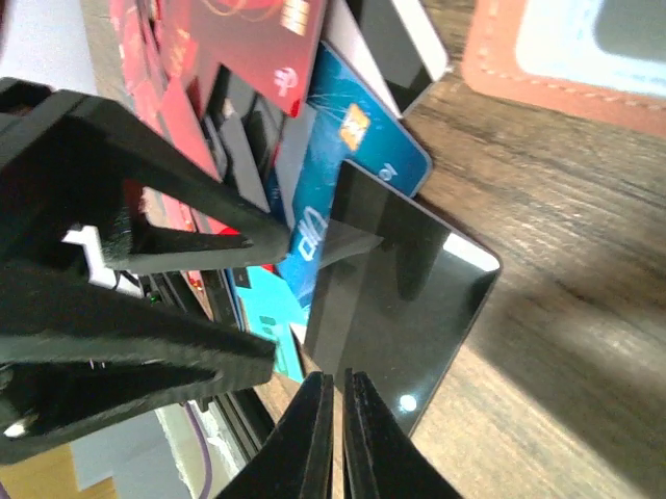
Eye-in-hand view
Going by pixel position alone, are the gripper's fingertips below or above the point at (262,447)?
Above
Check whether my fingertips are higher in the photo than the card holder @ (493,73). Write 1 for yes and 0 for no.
0
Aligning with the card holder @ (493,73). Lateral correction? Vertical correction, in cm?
Right 2.9 cm, then up 6.9 cm
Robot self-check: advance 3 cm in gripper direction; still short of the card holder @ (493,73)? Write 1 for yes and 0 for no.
0
